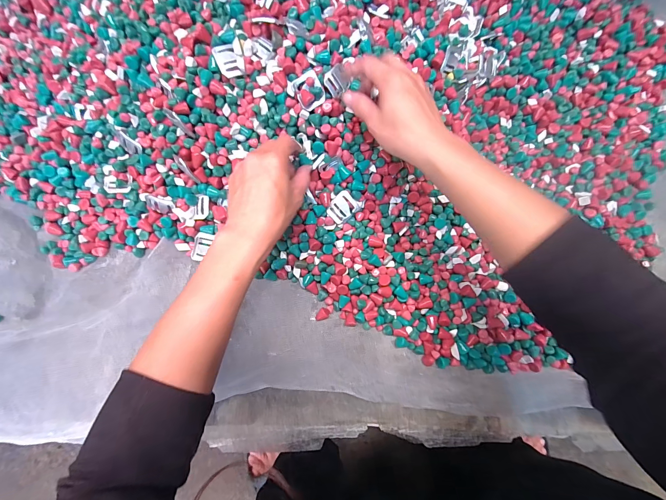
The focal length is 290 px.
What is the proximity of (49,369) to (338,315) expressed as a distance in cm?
34.7

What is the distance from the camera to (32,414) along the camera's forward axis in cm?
32.2

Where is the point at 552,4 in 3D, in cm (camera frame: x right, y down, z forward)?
(31.2, -35.0, 40.8)

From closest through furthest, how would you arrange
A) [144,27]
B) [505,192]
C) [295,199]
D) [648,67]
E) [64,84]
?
[505,192], [295,199], [144,27], [64,84], [648,67]

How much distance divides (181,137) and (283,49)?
15.1cm

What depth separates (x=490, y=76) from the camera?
400 mm

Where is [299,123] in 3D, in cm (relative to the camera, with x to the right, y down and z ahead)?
(-3.8, -14.7, 33.1)

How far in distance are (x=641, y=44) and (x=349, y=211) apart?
47.4cm

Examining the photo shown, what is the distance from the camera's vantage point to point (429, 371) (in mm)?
357

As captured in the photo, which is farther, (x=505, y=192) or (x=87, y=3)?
(x=87, y=3)

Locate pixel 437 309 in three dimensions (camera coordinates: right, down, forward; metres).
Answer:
(0.128, 0.073, 0.350)

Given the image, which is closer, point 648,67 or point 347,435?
point 347,435

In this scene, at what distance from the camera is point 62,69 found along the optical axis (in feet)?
1.170

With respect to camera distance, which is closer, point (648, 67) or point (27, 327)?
point (27, 327)

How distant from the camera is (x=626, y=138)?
0.392 m

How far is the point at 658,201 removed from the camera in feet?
1.308

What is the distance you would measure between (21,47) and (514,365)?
77.2 centimetres

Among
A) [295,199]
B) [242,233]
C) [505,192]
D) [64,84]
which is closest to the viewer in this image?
[505,192]

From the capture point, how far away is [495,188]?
0.737 ft

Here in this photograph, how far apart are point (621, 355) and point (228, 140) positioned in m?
0.382

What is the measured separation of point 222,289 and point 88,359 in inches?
8.71

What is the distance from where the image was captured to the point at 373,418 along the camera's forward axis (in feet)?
1.160

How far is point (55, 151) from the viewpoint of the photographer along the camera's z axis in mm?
361
